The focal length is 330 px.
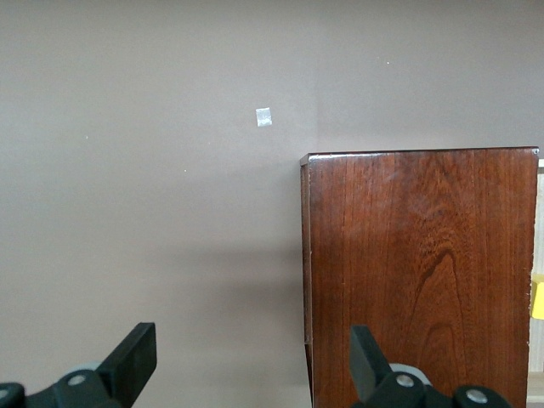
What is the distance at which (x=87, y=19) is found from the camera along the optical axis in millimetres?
563

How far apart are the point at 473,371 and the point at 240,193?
0.420 metres

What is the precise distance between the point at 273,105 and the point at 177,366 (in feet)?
1.692

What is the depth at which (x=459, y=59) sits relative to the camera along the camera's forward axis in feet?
1.822

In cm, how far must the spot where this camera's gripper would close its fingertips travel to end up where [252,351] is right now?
49.8

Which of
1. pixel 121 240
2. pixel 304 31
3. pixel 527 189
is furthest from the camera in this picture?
pixel 121 240

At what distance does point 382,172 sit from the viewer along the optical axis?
369 millimetres

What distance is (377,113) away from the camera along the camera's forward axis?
22.35 inches

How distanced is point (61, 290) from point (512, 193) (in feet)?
2.401

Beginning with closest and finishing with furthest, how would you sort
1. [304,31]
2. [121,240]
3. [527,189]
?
[527,189]
[304,31]
[121,240]

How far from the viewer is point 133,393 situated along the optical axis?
127 mm

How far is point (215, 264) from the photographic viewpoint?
0.601 m

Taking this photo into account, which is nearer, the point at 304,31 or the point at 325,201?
the point at 325,201

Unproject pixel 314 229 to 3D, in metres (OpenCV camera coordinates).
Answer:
(0.046, 0.025, 0.377)

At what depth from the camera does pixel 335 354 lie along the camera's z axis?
391mm

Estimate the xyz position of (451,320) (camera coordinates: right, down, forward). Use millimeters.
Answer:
(209, 133, 386)

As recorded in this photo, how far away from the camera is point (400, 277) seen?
381 mm

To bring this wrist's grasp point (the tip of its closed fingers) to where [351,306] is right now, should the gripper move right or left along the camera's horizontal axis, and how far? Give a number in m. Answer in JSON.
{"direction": "right", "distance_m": 0.100}

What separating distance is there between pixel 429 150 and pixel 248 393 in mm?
540

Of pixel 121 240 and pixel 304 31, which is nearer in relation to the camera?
pixel 304 31

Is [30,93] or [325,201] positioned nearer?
[325,201]

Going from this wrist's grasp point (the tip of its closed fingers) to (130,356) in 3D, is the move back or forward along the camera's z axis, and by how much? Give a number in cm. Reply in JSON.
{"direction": "back", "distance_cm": 4.0}

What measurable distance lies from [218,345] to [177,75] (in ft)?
1.625

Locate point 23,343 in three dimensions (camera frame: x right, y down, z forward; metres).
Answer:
(-0.480, 0.260, 0.625)

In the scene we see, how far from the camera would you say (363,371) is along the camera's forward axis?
125mm

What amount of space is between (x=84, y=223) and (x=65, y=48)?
1.012 ft

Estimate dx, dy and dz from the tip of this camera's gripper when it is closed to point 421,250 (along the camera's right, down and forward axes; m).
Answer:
(0.179, -0.013, 0.213)
